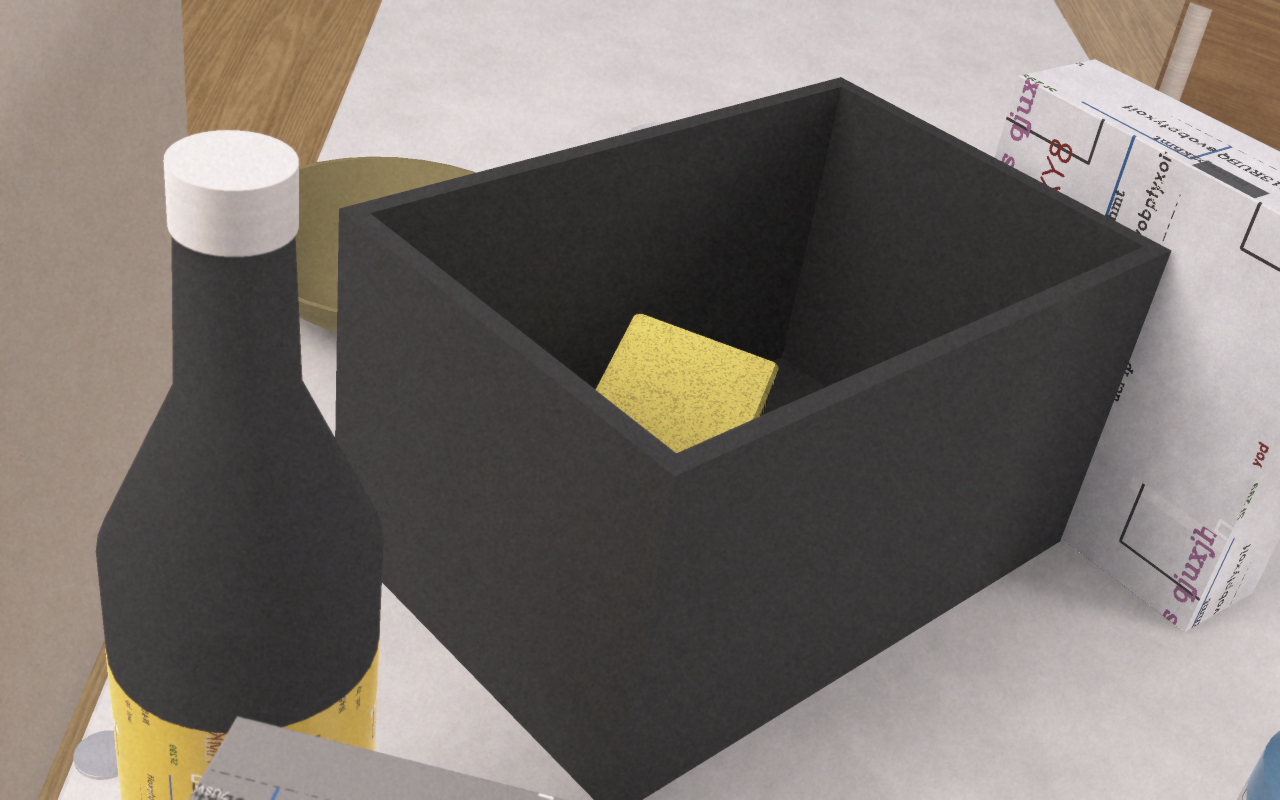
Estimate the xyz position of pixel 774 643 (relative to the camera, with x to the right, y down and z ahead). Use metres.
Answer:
(0.054, 0.097, 0.599)

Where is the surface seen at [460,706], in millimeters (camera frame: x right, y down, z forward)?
(-74, 126, 619)

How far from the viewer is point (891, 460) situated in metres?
0.58

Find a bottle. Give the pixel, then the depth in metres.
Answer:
[236, 501], 0.374 metres

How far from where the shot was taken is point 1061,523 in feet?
2.46

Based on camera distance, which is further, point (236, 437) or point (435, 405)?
point (435, 405)

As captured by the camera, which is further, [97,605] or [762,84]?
[97,605]

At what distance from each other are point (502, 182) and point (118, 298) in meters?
1.23

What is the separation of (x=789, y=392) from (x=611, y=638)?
318 mm

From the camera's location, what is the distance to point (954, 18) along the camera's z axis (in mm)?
1370

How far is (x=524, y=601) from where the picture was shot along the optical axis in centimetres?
58.2

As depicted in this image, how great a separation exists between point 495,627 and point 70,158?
1100 mm

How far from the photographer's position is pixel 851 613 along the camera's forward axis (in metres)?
0.63

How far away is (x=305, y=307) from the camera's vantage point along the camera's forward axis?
0.77m

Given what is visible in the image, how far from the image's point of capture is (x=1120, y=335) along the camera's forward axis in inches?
26.56

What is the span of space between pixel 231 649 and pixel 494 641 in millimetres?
234

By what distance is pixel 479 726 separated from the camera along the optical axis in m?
0.61

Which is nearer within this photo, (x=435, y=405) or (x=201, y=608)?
(x=201, y=608)
